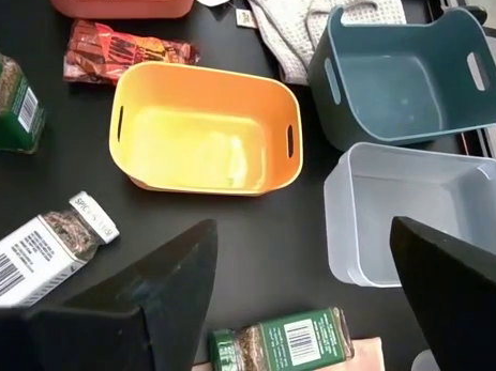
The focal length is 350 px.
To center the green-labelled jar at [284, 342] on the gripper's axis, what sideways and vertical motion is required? right: 2 millimetres, down: 153 millimetres
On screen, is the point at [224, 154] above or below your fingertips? above
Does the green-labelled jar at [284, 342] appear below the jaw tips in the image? yes
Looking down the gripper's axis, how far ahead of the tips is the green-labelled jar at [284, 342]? 105 millimetres
